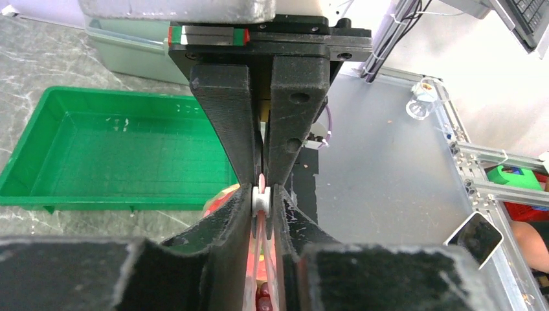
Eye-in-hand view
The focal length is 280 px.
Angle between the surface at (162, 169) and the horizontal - 0°
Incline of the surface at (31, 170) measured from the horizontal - 84°
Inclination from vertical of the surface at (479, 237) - 90°
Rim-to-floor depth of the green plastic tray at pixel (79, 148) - 62mm
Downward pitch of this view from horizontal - 54°
